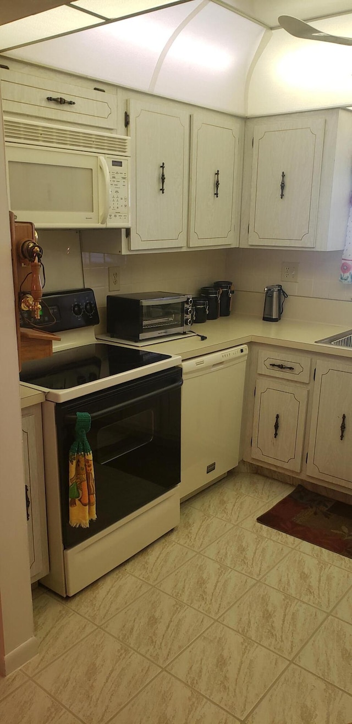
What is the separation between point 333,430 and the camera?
9.63 feet

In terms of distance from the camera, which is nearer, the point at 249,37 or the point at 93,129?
the point at 93,129

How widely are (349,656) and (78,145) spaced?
223cm

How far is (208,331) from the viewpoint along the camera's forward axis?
3.23 meters

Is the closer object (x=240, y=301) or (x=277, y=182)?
(x=277, y=182)

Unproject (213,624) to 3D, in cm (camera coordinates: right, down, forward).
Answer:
(14, 101, 213)

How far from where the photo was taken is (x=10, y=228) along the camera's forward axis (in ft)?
5.39

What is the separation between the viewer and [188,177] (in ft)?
9.81

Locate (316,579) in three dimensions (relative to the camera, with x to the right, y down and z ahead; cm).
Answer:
(61, 94, 240)

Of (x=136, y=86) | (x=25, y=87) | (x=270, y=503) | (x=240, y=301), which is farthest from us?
(x=240, y=301)

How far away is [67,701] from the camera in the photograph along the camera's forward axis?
1.78 m

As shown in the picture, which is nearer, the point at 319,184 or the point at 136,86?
the point at 136,86

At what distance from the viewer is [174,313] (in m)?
2.99

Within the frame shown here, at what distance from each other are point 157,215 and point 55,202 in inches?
27.2

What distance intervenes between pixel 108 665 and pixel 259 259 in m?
2.61

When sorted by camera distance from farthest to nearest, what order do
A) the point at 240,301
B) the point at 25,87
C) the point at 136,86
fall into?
the point at 240,301 > the point at 136,86 > the point at 25,87

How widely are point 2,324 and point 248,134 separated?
2247 mm

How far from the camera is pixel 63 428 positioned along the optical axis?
204 centimetres

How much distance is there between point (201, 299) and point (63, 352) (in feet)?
3.64

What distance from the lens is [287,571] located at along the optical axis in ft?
8.06

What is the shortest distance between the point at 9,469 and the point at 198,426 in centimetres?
126

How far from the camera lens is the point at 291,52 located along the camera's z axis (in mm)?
3051

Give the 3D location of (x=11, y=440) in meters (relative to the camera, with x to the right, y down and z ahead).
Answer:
(-0.52, 0.25, 1.77)
